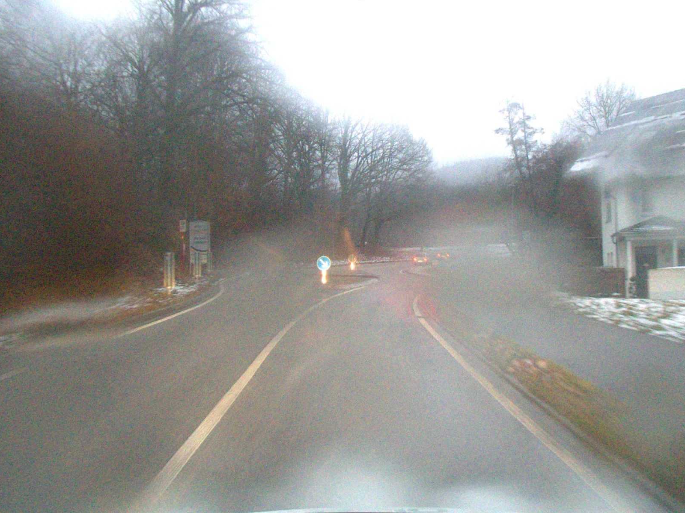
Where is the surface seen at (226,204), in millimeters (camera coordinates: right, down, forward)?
(-9728, -4174, 58085)

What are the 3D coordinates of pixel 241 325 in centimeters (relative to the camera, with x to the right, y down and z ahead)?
(-215, 139, 1475)

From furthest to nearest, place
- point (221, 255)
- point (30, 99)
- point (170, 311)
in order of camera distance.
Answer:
point (221, 255) > point (170, 311) > point (30, 99)

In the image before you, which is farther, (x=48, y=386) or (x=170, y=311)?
(x=170, y=311)

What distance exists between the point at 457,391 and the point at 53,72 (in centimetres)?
1157

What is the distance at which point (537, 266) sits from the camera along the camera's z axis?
3997 centimetres

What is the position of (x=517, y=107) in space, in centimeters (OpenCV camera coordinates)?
(1525, -1234, 5971)

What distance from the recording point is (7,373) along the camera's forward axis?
8.80m

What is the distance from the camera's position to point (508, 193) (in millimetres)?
59502

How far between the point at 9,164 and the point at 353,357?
821cm

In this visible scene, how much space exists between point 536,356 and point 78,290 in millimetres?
13463

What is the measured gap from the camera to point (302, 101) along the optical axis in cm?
3349

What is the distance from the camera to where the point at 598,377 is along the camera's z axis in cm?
728

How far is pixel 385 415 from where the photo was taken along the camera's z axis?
22.4 feet

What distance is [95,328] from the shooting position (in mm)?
12693

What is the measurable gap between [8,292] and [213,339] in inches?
208

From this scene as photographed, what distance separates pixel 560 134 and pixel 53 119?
166ft

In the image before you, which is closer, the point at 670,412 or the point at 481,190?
the point at 670,412

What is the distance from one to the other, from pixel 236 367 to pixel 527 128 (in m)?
53.6

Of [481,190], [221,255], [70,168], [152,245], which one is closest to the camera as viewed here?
[70,168]

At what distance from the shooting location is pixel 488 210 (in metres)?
73.2

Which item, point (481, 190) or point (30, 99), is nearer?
point (30, 99)

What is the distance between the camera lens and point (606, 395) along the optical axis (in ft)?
22.0
